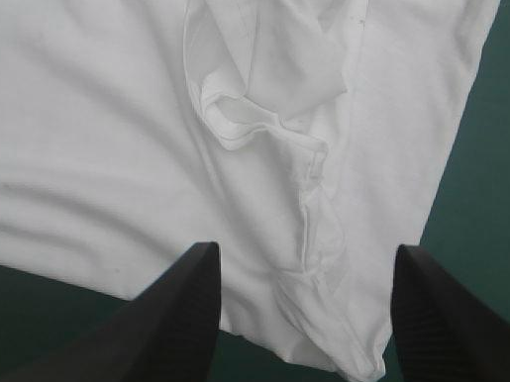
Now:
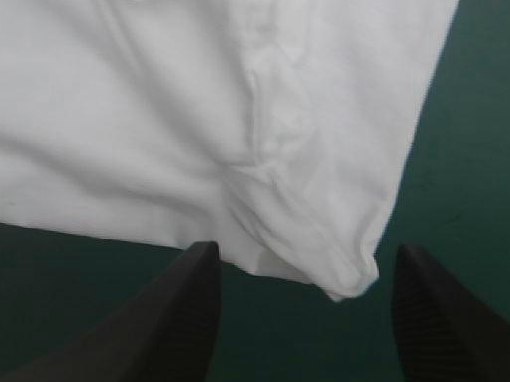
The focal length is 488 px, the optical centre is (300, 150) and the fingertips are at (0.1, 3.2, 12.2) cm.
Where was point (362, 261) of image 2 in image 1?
[374, 359]
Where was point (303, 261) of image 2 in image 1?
[332, 348]
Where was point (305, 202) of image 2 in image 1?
[335, 303]
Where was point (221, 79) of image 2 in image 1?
[282, 208]
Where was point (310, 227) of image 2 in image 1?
[338, 323]
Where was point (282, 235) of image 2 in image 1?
[318, 326]
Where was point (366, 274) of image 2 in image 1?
[377, 369]
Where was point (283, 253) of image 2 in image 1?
[318, 341]
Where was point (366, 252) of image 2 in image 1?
[377, 352]
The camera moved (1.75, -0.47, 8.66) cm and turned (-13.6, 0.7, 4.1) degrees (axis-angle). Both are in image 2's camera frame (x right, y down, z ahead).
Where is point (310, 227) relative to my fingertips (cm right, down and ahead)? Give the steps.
In image 1: (338, 323)
Lens distortion: small
Without the rotation = (338, 323) rotated by (13.6, -0.7, -4.1) degrees = (338, 198)
Disparity in y = 198 − 227 = -29 px
Pixels from centre = 198 − 150 = 48 px
Depth = (focal length × move down − pixels from centre × move ahead) / disparity = (488 × (-0.47) − 48 × 8.66) / (-29) = (-229.36 − 415.68) / (-29) = -645.04 / (-29) = 22.2 cm
Right of the camera = (x − centre x) × depth / focal length = (310 − 300) × 22.2 / 488 = 0.5 cm
Down from the camera = (y − centre y) × depth / focal length = (227 − 150) × 22.2 / 488 = 3.5 cm
From the fingertips = (right, down, depth) − fingertips = (0.5, 3.5, 22.2) − (0.1, 3.2, 12.2) = (0.4, 0.3, 10.0) cm
Would the fingertips close on that exact spot? no
